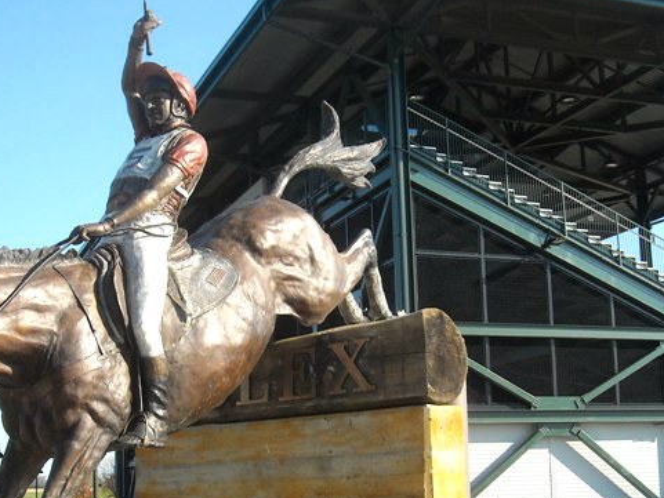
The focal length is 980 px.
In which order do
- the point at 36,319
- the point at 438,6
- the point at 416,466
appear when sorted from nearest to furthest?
the point at 36,319 < the point at 416,466 < the point at 438,6

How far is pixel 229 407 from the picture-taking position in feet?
28.2

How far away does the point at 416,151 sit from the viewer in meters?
26.2

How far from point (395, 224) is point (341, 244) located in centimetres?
307

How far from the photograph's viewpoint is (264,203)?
809 centimetres

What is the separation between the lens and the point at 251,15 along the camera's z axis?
26373 mm

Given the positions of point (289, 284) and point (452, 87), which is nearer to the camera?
point (289, 284)

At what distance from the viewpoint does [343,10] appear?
26786mm

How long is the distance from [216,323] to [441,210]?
20004mm

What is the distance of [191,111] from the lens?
24.3ft

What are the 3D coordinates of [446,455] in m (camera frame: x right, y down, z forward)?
(0.85, 1.54, 7.33)

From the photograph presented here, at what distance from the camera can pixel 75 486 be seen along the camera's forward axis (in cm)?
603

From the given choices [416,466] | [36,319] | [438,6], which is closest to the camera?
[36,319]

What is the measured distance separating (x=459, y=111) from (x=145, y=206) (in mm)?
27393

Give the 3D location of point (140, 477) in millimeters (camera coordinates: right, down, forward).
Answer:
(-1861, 2226, 9318)

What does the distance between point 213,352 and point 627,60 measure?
2399 centimetres

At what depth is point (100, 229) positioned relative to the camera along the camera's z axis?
620 centimetres

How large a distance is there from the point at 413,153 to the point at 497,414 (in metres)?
7.19

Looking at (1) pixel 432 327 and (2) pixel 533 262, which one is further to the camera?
(2) pixel 533 262

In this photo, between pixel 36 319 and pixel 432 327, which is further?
pixel 432 327

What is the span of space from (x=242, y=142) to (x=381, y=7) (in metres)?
9.02

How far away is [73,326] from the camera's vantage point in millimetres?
6199

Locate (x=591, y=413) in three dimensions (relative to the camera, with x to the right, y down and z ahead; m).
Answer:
(7.07, 4.50, 27.30)
